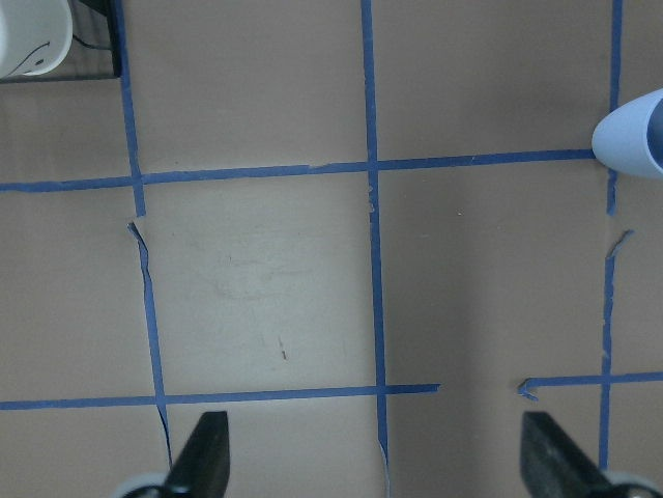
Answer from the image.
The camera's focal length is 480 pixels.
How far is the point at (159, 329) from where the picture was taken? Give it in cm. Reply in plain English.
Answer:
The z-distance from the camera to the point at (159, 329) is 52.0 cm.
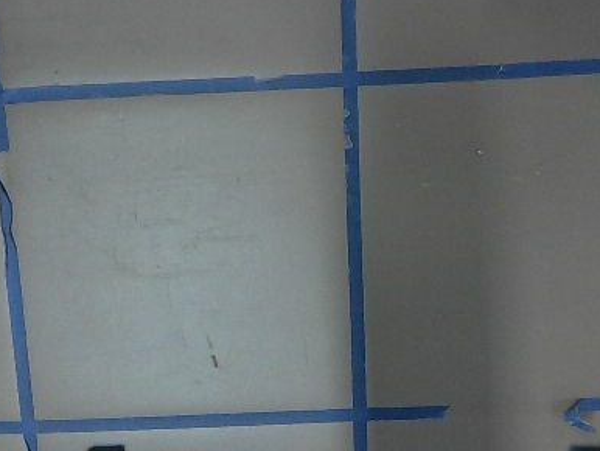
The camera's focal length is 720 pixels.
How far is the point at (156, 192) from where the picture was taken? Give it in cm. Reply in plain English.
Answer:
The z-distance from the camera to the point at (156, 192) is 50.2 cm.
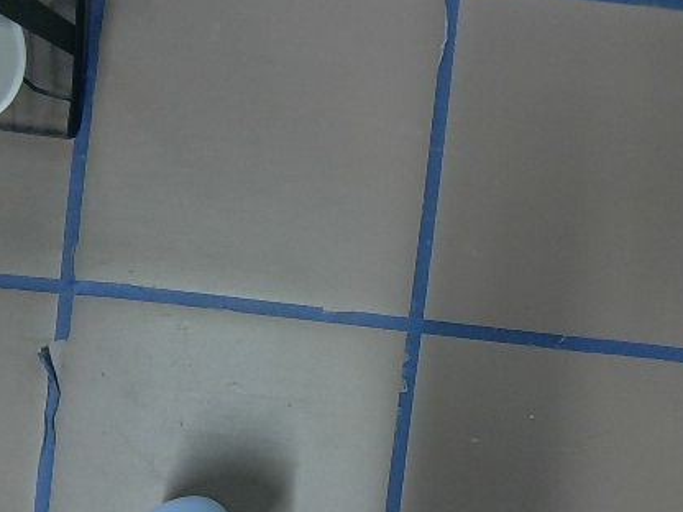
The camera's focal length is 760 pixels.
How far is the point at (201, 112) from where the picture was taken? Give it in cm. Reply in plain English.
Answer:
The z-distance from the camera to the point at (201, 112) is 53.1 cm.
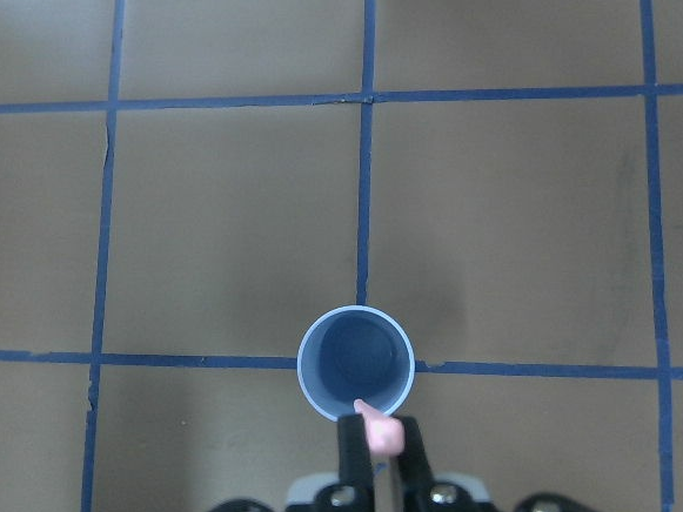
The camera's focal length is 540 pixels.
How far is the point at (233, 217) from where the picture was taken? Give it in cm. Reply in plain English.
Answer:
The z-distance from the camera to the point at (233, 217) is 49.5 cm.
